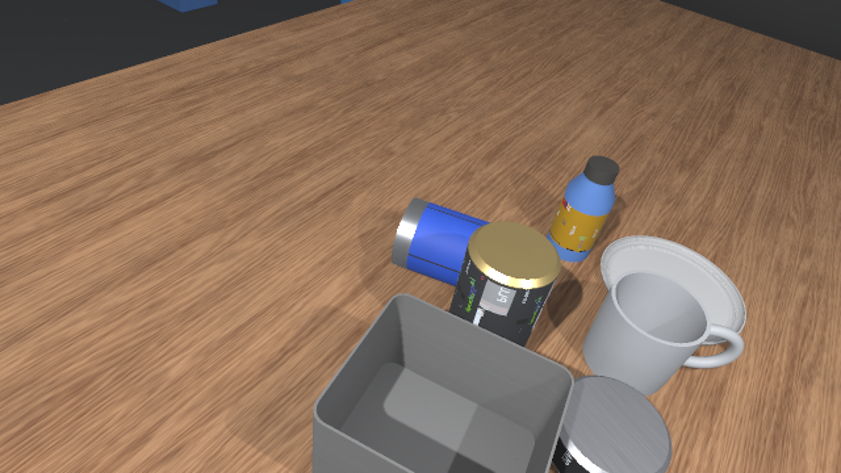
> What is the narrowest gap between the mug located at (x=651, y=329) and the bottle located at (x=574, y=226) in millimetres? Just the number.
80
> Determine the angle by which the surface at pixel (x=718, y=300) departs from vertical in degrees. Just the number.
89
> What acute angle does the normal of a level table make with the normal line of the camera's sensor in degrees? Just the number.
48
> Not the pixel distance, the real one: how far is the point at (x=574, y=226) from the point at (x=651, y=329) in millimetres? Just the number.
118
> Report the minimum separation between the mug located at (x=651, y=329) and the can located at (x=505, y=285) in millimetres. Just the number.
59
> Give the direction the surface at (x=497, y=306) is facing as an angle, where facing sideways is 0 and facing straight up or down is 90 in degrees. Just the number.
0
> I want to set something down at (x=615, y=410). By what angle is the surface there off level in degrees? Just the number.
0
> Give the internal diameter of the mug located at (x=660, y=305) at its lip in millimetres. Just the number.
72
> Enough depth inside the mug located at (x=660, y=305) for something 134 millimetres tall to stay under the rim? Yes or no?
no
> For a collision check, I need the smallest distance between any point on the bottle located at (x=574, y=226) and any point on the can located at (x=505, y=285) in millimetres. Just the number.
127
